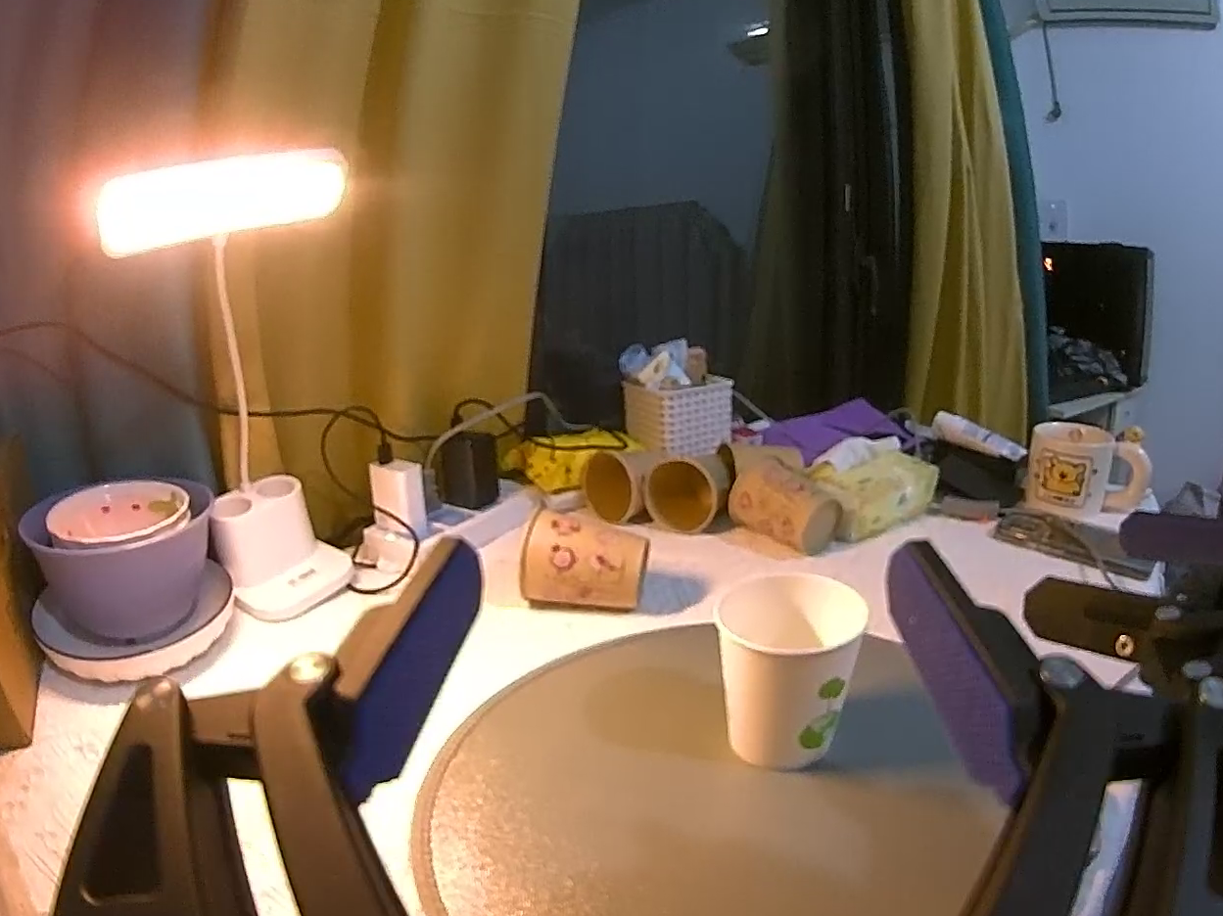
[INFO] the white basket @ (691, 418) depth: 66 cm
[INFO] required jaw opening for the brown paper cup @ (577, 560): 9 cm
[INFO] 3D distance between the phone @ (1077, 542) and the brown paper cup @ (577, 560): 43 cm
